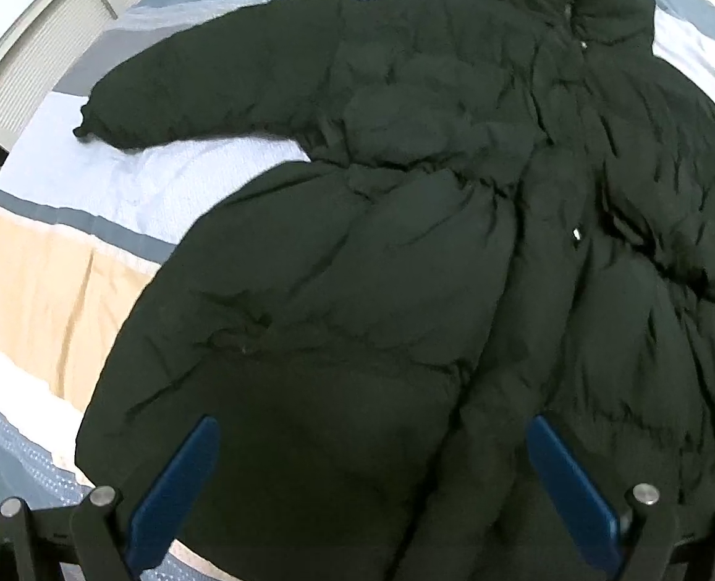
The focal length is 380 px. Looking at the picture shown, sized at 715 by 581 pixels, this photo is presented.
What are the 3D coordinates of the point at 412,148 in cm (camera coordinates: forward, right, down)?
(27.1, 4.0, -10.7)

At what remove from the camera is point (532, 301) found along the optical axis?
218mm

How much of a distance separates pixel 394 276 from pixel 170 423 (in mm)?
181

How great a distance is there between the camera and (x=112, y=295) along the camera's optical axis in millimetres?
320

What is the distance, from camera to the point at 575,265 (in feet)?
0.762

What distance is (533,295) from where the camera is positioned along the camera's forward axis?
220mm

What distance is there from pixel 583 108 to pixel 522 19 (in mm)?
140

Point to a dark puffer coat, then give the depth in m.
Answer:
(411, 259), 0.229 m

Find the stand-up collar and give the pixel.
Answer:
[571,0]

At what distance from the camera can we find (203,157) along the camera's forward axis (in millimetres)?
349

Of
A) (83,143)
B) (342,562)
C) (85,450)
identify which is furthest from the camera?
(83,143)

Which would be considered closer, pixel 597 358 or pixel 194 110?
pixel 597 358

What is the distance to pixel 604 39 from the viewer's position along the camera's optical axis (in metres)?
0.321

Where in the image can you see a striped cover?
[46, 272]

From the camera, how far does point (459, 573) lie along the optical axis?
16.7 centimetres

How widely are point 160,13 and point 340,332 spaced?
634 mm

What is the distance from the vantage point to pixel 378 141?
0.274 metres

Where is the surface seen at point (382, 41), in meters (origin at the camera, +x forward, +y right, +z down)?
(0.334, 0.023, -0.258)

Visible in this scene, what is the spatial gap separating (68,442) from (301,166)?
0.348 m

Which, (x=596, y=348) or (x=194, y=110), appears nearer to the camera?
(x=596, y=348)
